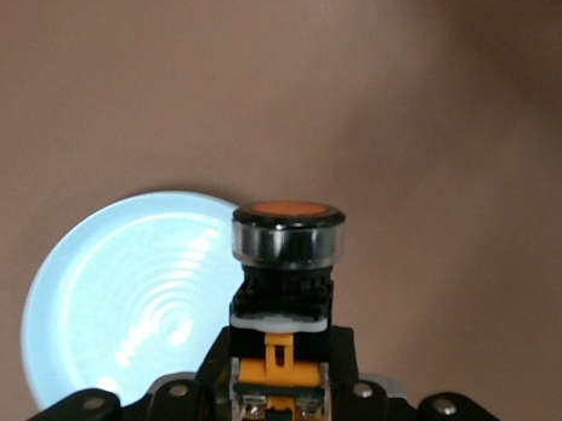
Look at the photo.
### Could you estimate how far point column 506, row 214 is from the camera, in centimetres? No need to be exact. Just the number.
32

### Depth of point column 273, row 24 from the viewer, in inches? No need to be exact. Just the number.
12

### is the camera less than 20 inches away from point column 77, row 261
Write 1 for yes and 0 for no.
1

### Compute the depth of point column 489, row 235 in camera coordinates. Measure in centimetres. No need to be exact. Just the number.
32

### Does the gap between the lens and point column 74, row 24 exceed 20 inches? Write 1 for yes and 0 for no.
0

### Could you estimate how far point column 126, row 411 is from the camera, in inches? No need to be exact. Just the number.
5

